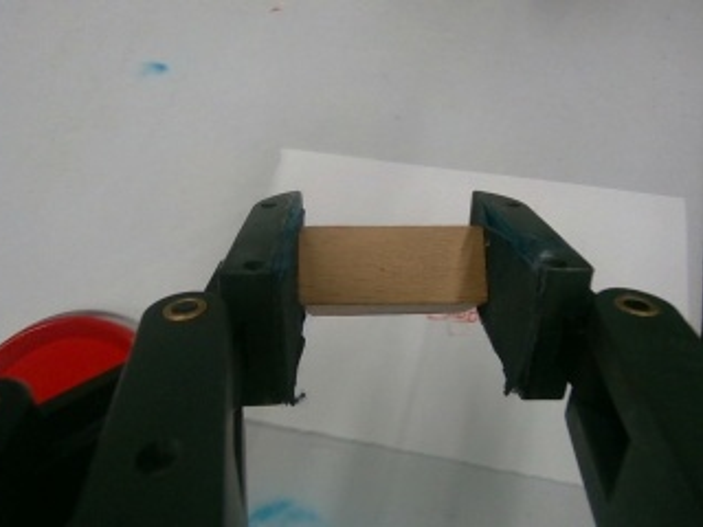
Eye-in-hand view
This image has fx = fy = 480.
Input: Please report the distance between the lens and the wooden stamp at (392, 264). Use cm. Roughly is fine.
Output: Approx. 10 cm
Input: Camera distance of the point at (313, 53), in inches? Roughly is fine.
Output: Approx. 8 in
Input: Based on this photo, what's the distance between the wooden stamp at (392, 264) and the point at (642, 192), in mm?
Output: Approx. 121 mm
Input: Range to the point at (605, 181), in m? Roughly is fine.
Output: Approx. 0.17 m
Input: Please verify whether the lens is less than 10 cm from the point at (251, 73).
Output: No
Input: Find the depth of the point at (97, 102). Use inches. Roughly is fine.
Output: Approx. 8 in
